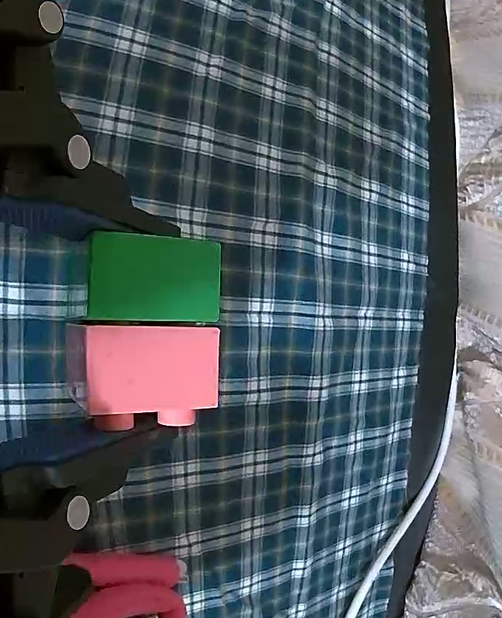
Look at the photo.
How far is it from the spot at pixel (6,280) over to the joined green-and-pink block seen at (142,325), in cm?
around 8.6 cm
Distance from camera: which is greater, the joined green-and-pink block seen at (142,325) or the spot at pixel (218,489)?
the spot at pixel (218,489)
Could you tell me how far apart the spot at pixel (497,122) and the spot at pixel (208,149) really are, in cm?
around 23.2 cm
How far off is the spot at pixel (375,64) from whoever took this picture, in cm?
around 26.6 cm
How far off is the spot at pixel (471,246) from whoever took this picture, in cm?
around 31.7 cm
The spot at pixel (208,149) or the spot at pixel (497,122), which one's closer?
the spot at pixel (208,149)
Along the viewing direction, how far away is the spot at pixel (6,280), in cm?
around 15.4 cm
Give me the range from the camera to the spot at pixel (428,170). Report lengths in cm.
around 30.4 cm
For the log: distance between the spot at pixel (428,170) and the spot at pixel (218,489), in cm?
around 25.2 cm
